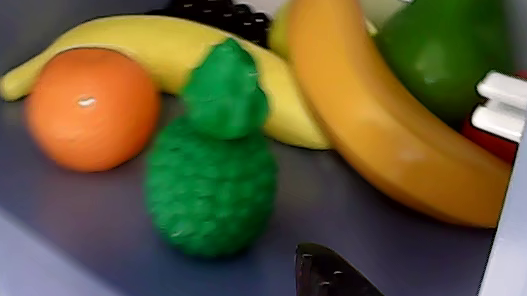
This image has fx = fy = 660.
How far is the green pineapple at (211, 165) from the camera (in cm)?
20.8
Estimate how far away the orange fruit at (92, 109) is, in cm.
27.0
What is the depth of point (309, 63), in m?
0.27
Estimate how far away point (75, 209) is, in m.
0.25
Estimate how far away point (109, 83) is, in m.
0.26
